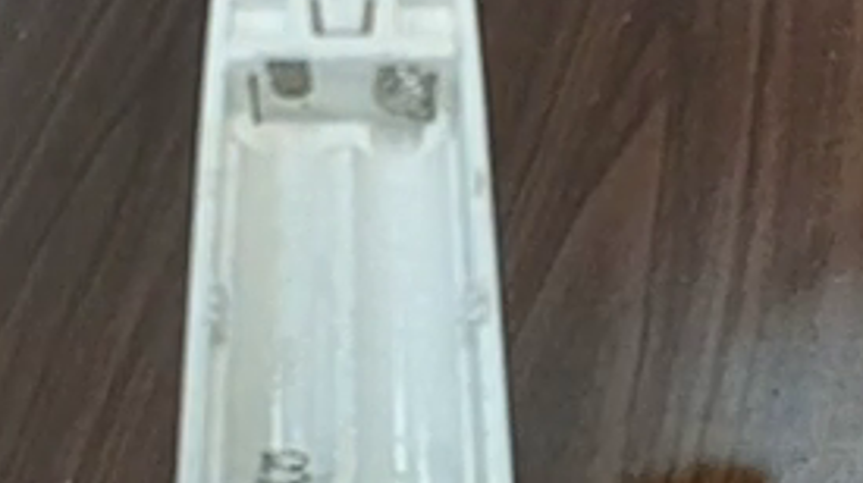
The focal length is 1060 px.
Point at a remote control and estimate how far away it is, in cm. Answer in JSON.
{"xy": [340, 371], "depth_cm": 9.5}
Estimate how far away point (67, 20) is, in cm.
42.2
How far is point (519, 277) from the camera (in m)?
0.26
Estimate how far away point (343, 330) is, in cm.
9.7
